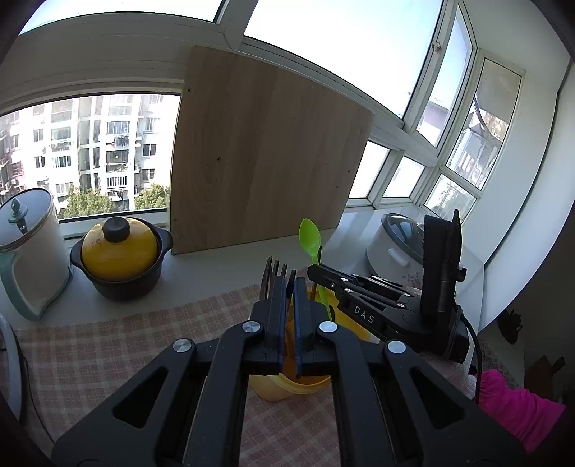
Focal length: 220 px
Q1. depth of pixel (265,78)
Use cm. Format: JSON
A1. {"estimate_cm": 35.3}

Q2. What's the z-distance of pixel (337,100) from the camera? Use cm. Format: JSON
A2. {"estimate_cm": 48.6}

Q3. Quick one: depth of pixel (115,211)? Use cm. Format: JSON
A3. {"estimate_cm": 41.4}

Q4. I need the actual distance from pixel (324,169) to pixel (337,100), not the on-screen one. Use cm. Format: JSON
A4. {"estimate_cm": 19.2}

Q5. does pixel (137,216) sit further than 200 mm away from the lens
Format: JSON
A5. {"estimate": true}

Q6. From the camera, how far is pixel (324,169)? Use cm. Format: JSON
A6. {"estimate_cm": 58.4}

